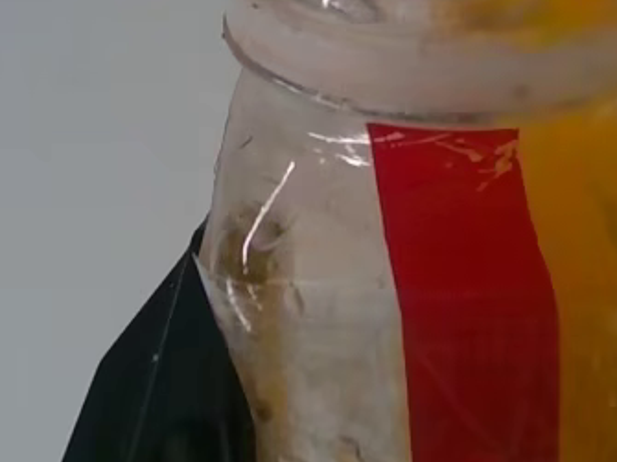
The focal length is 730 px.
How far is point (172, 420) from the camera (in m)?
0.060
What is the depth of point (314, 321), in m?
0.065
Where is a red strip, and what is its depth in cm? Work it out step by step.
Location: (470, 450)
Edge pixels: (406, 359), (556, 342)
Span in pixels = sqrt((556 - 406)^2 + (359 - 342)^2) = 151 px
Physical span: about 1.3 cm
Distance = focal length * physical span / span in pixels = 730 * 1.3 / 151 = 6.3 cm
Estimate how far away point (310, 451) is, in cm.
6.8
